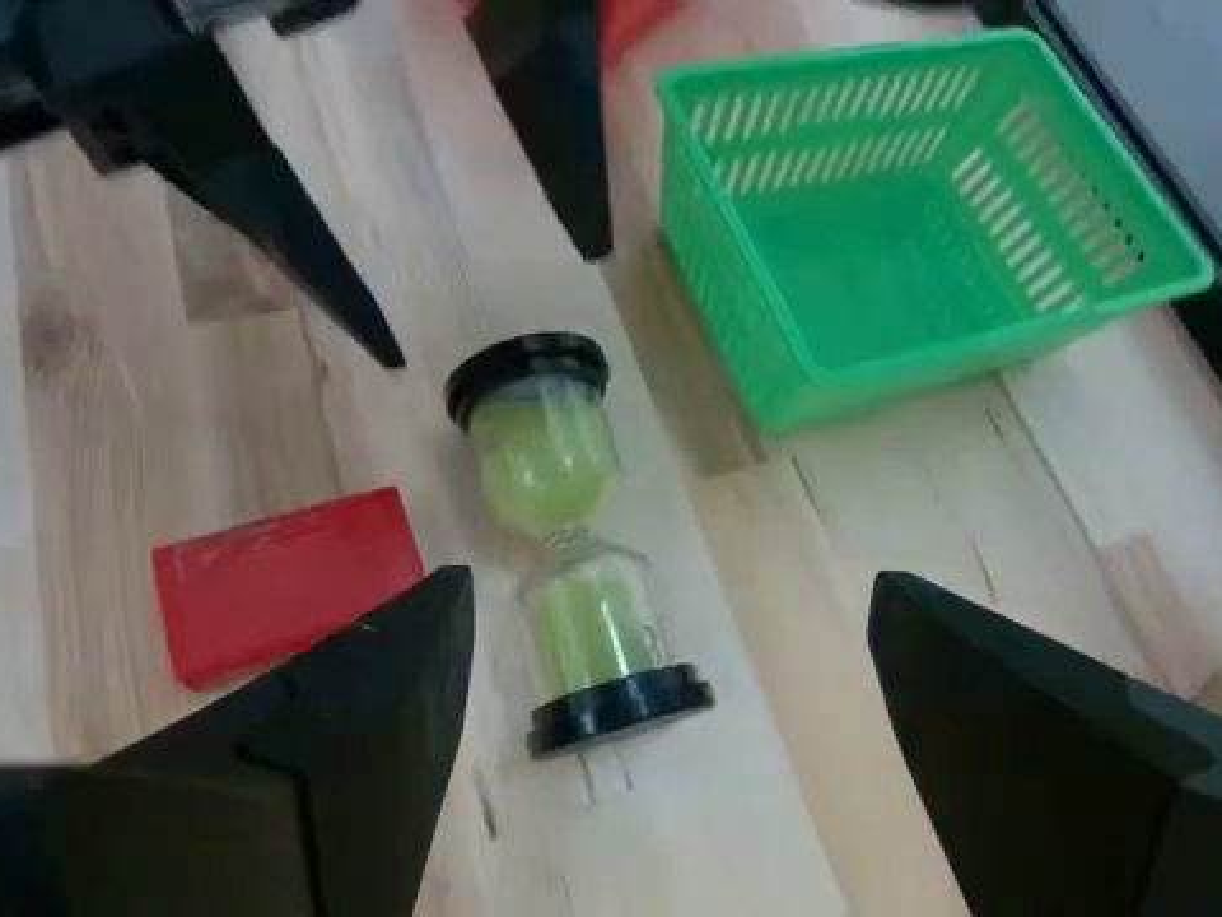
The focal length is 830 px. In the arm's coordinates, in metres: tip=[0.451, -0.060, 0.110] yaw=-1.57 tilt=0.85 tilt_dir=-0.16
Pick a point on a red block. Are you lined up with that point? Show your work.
Red block: pixel (276, 582)
Spot straight below the gripper: (568, 722)
Offset right in the image ≈ -0.072 m
Offset up in the image ≈ 0.033 m
Image right, in the arm's axes = (cos(yaw), sin(yaw)) = (cos(-1.57), sin(-1.57)) = (0.001, -1.000)
Image up, in the arm's axes = (-sin(yaw), cos(yaw)) = (1.000, 0.001)
Move = offset right * image right + offset up * image up = -0.072 * (0.001, -1.000) + 0.033 * (1.000, 0.001) = (0.033, 0.072) m
Target = tip + move = (0.451, -0.060) + (0.033, 0.072) = (0.484, 0.012) m
Distance to move = sqrt(0.033^2 + 0.072^2) = 0.079 m
Lined up (within 0.02 m)? 0.079 >= 0.02, so no
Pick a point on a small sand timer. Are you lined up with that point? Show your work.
Small sand timer: pixel (530, 385)
Spot straight below the gripper: (568, 722)
Offset right in the image ≈ -0.013 m
Offset up in the image ≈ 0.082 m
Image right, in the arm's axes = (cos(yaw), sin(yaw)) = (cos(-1.57), sin(-1.57)) = (0.001, -1.000)
Image up, in the arm's axes = (-sin(yaw), cos(yaw)) = (1.000, 0.001)
Move = offset right * image right + offset up * image up = -0.013 * (0.001, -1.000) + 0.082 * (1.000, 0.001) = (0.082, 0.013) m
Target = tip + move = (0.451, -0.060) + (0.082, 0.013) = (0.533, -0.047) m
Distance to move = sqrt(0.082^2 + 0.013^2) = 0.083 m
Lined up (within 0.02 m)? 0.083 >= 0.02, so no
